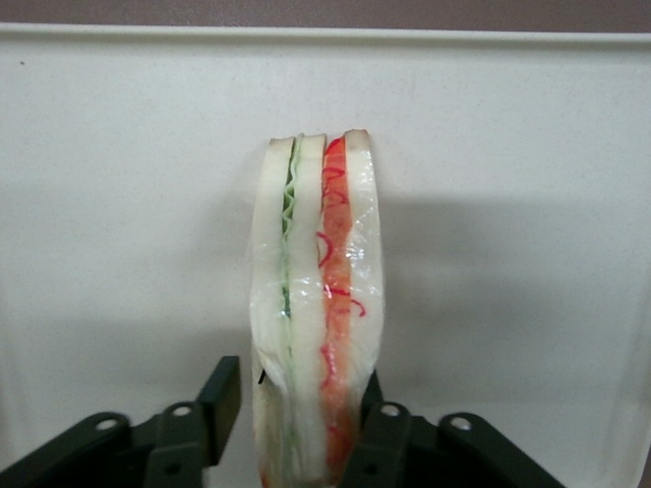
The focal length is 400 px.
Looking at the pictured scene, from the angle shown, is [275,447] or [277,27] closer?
[275,447]

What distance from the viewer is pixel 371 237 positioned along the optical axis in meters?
0.147

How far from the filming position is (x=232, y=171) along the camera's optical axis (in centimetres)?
19.2

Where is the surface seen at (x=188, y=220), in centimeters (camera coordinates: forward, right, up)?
(19.9, -7.0, 1.5)

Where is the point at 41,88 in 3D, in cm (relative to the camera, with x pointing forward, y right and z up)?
(18.2, -13.3, 7.4)

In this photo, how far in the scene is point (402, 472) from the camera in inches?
3.46

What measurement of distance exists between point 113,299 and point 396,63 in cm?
18.7

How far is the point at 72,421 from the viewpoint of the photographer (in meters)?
0.232

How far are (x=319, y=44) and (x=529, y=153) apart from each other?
0.111 meters

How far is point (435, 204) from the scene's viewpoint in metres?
0.196

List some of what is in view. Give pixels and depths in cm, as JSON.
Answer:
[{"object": "tray floor", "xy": [122, 203], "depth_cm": 19.6}]

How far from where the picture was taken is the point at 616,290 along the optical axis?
0.683 feet

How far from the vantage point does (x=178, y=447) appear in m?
0.093

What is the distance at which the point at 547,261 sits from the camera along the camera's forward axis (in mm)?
204

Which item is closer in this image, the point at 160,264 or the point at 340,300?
the point at 340,300

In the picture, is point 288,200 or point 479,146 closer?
point 288,200

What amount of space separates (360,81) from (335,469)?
15.8 cm

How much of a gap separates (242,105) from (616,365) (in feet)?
0.803
